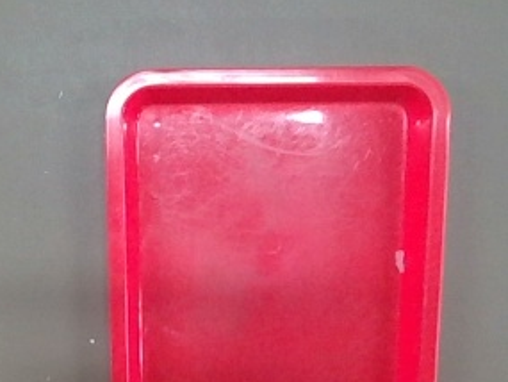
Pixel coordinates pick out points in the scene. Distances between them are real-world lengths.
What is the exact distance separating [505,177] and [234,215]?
0.222 meters

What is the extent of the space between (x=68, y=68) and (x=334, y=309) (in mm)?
294

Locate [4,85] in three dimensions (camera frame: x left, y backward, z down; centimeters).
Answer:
(20.0, -54.7, -8.5)

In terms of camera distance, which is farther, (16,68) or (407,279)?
(407,279)

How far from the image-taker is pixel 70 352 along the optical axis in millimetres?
562

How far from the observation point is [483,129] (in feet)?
1.943

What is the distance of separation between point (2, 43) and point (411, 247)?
0.368 metres

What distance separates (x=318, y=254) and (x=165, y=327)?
0.141 metres

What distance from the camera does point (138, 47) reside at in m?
0.558

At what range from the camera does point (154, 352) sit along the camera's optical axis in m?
0.568

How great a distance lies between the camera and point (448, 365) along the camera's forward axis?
0.598 metres

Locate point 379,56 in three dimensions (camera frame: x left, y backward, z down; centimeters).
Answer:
(-9.6, -58.0, -10.4)

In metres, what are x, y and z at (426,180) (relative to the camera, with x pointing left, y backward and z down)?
(-0.134, -0.567, -0.006)

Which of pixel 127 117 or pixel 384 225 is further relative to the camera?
pixel 384 225

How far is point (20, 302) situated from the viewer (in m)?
0.555

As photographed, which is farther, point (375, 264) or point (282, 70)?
point (375, 264)

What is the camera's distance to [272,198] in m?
0.575

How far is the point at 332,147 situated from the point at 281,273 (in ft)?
0.363

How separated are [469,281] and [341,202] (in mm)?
128

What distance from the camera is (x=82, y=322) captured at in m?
0.562

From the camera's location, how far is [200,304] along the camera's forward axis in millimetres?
572
